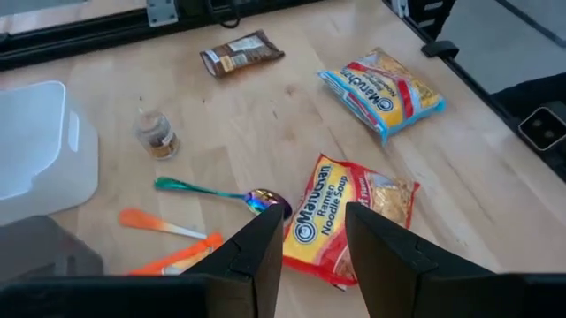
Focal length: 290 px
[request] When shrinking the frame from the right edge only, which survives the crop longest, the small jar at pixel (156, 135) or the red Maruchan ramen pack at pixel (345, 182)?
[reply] the small jar
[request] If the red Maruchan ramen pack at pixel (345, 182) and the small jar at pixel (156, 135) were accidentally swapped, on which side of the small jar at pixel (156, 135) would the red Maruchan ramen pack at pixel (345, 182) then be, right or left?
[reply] left
